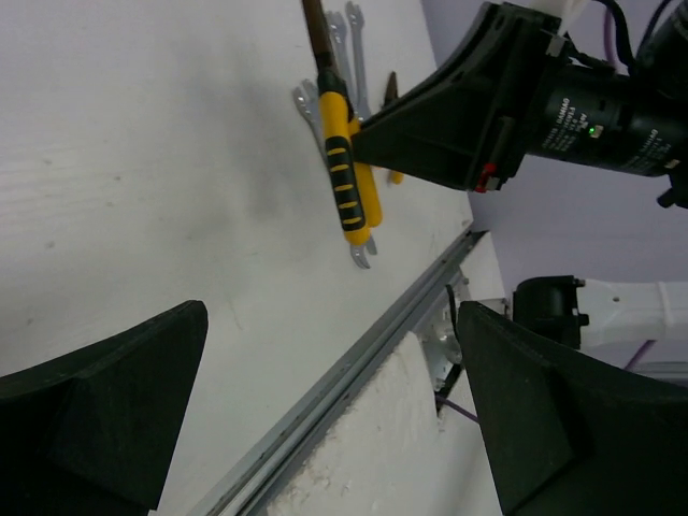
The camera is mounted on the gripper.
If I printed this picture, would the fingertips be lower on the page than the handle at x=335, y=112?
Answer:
Yes.
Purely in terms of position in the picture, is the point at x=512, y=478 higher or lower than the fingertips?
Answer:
In the picture, the point at x=512, y=478 appears lower than the fingertips.
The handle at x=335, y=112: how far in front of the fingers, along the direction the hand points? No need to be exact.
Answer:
12 centimeters along the approach axis.
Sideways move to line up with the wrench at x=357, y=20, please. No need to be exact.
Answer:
Around 2 centimeters to the right.
